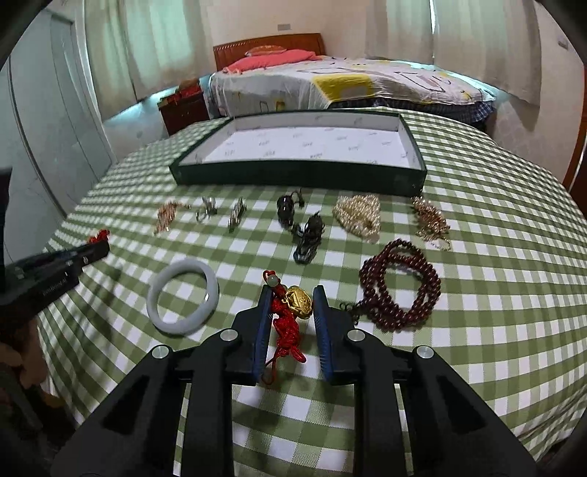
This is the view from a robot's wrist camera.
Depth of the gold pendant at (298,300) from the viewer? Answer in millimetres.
118 mm

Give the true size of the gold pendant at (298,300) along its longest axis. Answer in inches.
0.8 in

